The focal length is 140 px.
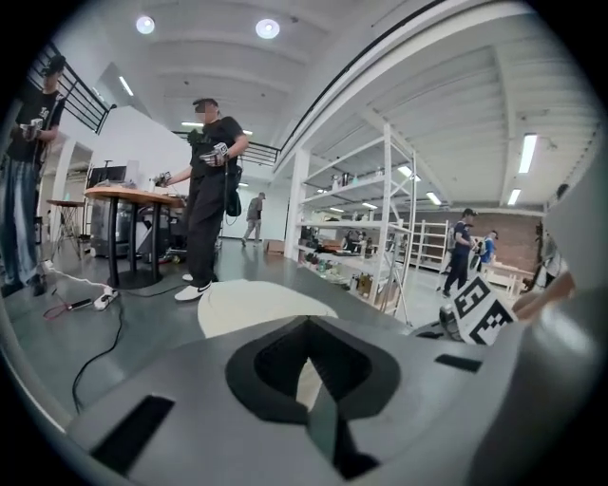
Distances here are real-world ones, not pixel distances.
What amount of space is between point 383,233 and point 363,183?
1.876 feet

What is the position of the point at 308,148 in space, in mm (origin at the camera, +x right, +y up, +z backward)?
(48, 2038, -2708)

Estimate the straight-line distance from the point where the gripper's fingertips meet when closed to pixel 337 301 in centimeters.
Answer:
122.8

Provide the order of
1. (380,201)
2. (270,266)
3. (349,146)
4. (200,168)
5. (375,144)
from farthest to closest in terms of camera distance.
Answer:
(349,146) > (270,266) > (380,201) > (375,144) > (200,168)

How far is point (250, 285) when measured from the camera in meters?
0.36

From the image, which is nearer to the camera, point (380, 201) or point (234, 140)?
point (234, 140)

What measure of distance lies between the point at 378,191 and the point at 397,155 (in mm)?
479

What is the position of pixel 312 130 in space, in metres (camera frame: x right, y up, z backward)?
(0.112, 2.107, -2.236)

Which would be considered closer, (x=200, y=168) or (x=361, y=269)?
(x=200, y=168)

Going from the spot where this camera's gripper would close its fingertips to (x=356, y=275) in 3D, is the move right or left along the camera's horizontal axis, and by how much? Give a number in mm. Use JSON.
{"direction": "right", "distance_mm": 670}

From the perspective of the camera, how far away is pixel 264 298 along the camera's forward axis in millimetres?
298

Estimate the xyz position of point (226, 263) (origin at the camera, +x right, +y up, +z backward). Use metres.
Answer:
(-1.192, -0.286, -1.985)

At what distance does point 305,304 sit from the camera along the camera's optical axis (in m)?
0.30

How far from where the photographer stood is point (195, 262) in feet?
3.11

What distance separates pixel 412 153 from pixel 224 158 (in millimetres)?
1984

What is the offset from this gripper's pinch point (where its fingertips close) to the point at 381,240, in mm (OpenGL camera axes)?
(633, 86, -1029)

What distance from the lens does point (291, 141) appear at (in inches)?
116.41

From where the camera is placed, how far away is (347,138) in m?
2.44

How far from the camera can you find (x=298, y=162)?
2.75 m

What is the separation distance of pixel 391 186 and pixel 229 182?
58.78 inches

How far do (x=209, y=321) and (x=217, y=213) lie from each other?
3.350ft

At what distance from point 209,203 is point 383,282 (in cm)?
175.3

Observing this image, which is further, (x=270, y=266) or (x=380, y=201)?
(x=270, y=266)

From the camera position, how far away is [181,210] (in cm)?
201.9

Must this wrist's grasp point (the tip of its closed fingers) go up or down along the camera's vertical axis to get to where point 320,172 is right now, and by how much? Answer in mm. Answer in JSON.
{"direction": "up", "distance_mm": 1189}

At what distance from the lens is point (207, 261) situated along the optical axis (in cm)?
100.8

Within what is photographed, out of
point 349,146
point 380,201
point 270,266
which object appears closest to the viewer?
point 380,201
